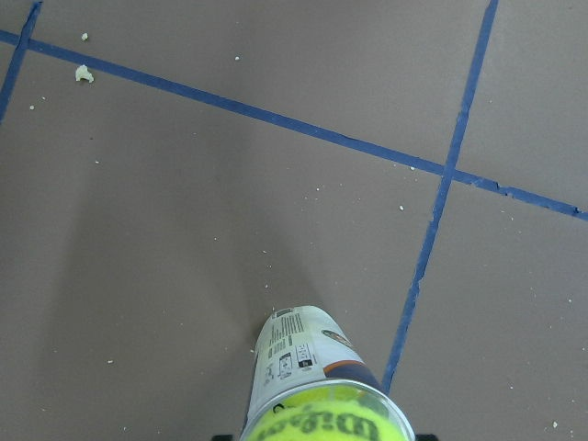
[request] What's the depth to the surface at column 117, row 46?
[reply] Approx. 38.1cm
[request] Looking at this photo, what's the depth of the surface at column 21, row 109?
[reply] Approx. 37.7cm
[request] Give the 3D distance separating the surface at column 425, row 130 and the surface at column 502, row 245.
[reply] Approx. 12.7cm
